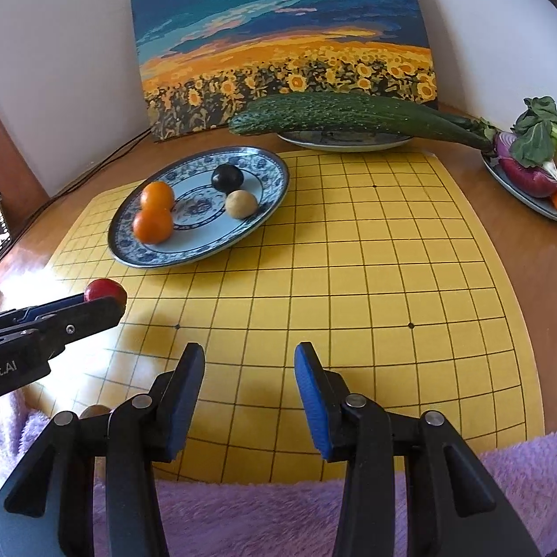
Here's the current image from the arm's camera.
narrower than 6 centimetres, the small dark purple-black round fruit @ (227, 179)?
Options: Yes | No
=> Yes
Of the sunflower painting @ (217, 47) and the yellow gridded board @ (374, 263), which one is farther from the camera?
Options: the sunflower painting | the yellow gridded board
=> the sunflower painting
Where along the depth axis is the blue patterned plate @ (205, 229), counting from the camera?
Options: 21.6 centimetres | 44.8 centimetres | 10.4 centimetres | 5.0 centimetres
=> 21.6 centimetres
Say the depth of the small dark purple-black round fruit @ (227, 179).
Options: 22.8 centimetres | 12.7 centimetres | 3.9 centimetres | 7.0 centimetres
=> 22.8 centimetres
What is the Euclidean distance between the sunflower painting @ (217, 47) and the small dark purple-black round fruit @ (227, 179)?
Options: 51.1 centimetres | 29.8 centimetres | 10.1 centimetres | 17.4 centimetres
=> 29.8 centimetres
